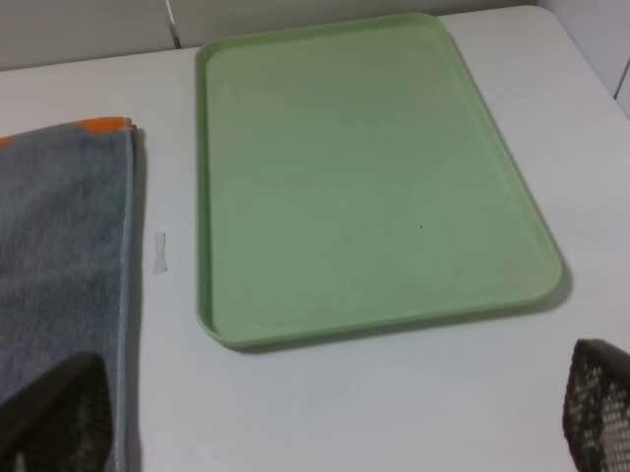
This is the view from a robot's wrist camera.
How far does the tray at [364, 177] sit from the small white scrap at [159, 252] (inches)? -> 7.1 inches
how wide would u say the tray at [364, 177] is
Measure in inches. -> 10.5 inches
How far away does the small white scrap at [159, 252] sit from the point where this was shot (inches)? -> 18.7 inches
